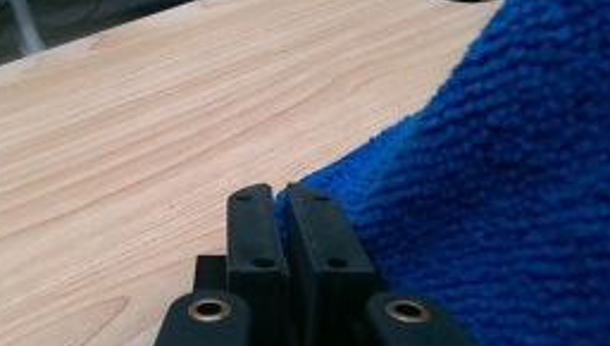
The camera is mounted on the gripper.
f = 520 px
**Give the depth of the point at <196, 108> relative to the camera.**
That's 24 centimetres.

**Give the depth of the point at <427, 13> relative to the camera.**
That's 32 centimetres.

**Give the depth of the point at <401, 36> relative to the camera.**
That's 30 centimetres.

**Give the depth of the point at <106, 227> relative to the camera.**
That's 19 centimetres.

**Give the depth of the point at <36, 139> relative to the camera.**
That's 22 centimetres.

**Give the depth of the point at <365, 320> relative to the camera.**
That's 7 centimetres.

